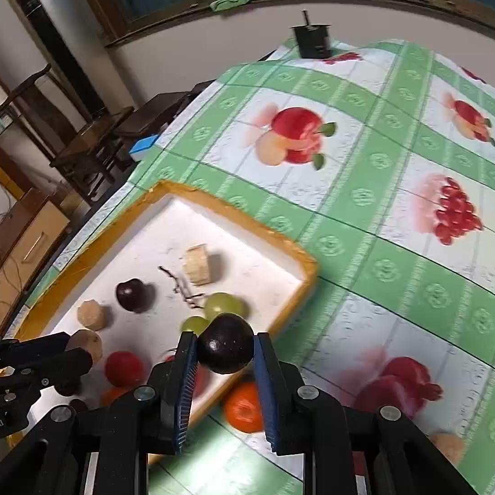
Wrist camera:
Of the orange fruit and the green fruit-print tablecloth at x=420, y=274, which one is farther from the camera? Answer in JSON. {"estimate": "green fruit-print tablecloth"}
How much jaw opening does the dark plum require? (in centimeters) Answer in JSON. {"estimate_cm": 2.5}
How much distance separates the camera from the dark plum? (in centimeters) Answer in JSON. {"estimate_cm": 11.4}
